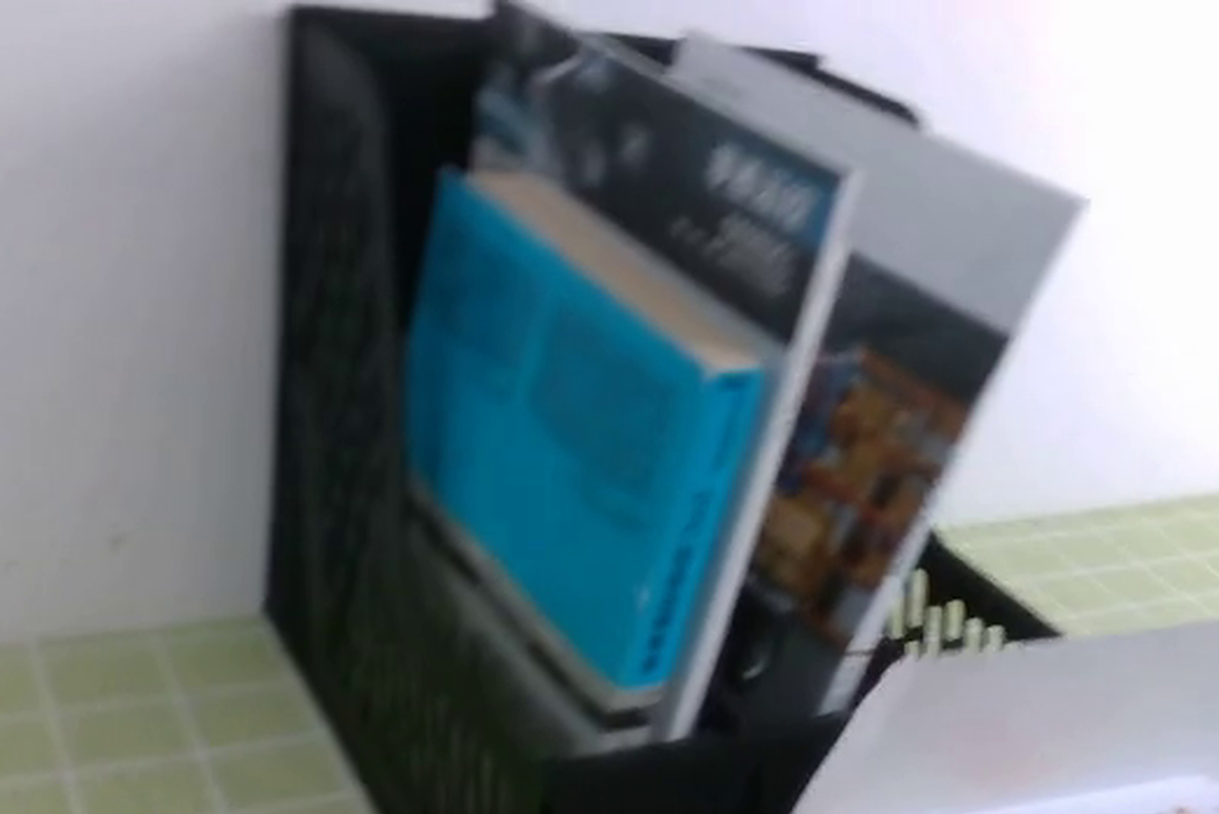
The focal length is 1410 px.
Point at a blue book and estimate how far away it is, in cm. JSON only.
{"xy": [583, 395], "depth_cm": 43.5}
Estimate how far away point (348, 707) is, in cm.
58.1
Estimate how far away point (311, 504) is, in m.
0.591
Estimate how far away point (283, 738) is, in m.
0.589
